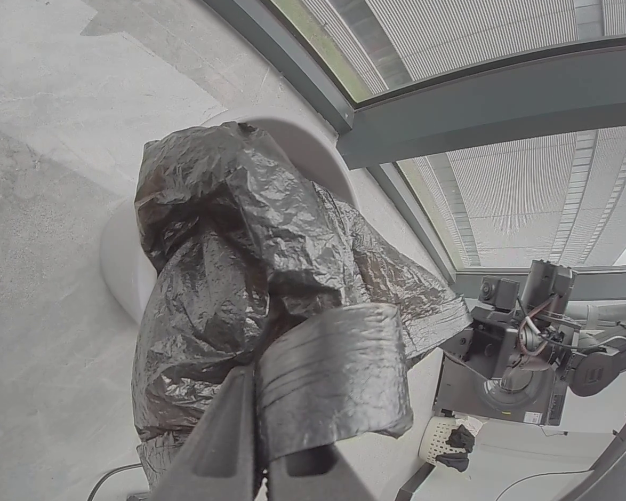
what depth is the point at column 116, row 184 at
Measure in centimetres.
Maybe 28.6 centimetres.
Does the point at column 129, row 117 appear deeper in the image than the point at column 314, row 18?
Nope
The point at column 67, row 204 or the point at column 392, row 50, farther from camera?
The point at column 392, row 50 is the farther one.
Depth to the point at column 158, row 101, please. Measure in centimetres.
It's 31.8 centimetres away.
